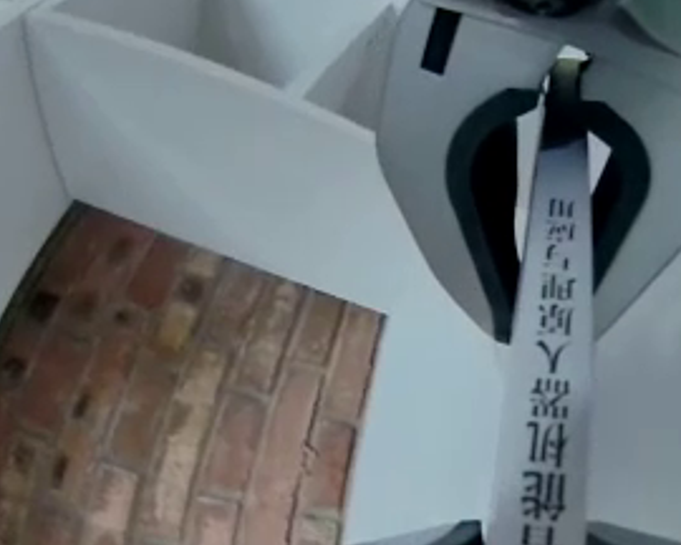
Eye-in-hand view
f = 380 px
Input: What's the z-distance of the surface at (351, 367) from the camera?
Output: 0.577 meters
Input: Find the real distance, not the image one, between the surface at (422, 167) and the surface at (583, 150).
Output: 0.052 meters
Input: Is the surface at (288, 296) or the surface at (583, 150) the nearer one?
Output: the surface at (583, 150)
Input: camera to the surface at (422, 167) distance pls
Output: 0.099 meters
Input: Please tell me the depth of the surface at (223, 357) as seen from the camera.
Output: 0.546 meters
